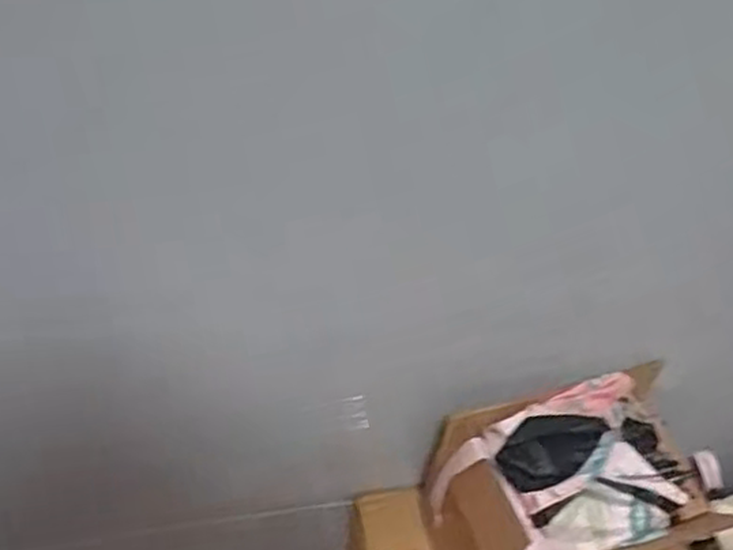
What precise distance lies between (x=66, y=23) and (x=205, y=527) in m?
0.68

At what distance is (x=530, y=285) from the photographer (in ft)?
2.12

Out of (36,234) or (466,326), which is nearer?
(36,234)

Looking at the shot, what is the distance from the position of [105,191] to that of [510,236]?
0.28 m

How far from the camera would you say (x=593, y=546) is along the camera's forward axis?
26.60 inches

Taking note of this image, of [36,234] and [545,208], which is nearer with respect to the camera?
[36,234]

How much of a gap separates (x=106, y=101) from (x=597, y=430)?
0.51 m

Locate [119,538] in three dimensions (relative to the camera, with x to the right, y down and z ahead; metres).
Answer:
(-0.271, 0.289, 0.881)

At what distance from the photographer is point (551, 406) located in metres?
0.71

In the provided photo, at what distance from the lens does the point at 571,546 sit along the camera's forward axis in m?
0.68

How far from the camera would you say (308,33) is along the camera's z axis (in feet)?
1.25

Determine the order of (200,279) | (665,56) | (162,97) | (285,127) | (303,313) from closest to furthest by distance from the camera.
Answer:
(162,97)
(285,127)
(665,56)
(200,279)
(303,313)

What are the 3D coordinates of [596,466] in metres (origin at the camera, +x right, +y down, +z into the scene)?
(0.202, 0.169, 0.706)

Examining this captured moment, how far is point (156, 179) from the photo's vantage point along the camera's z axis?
0.47 metres

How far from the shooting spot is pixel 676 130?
0.55 metres

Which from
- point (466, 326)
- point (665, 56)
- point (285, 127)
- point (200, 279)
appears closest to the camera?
point (285, 127)

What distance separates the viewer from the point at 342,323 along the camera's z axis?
25.40 inches

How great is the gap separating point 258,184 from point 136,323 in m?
0.17

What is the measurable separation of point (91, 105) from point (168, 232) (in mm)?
124

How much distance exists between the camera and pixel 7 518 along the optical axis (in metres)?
0.82

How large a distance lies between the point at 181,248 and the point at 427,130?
17.5cm

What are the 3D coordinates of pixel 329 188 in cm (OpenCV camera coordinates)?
(-2.3, -5.4, 51.0)

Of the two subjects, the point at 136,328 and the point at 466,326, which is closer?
the point at 136,328
